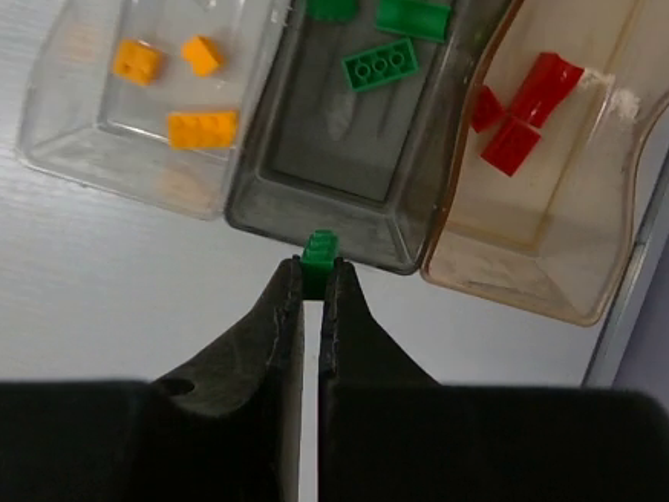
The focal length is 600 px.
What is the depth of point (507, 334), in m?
0.323
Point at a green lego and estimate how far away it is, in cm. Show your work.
Location: (380, 65)
Opposite edges: (346, 77), (416, 55)
Span in pixels = sqrt((416 - 346)**2 + (77 - 55)**2) = 73 px
Physical span ~ 3.3 cm
Depth = focal length * physical span / span in pixels = 600 * 3.3 / 73 = 27.1 cm
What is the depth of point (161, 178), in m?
0.272
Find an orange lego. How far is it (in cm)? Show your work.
Location: (199, 52)
Opposite edges: (191, 40), (214, 71)
Span in pixels = sqrt((214 - 191)**2 + (71 - 40)**2) = 39 px
Physical span ~ 1.7 cm
Depth = focal length * physical span / span in pixels = 600 * 1.7 / 39 = 26.2 cm
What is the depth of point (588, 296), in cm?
24.6
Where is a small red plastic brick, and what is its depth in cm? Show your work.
Location: (516, 140)
Opposite edges: (496, 166), (526, 125)
Span in pixels = sqrt((526 - 496)**2 + (166 - 125)**2) = 51 px
Physical span ~ 2.3 cm
Depth = focal length * physical span / span in pixels = 600 * 2.3 / 51 = 27.1 cm
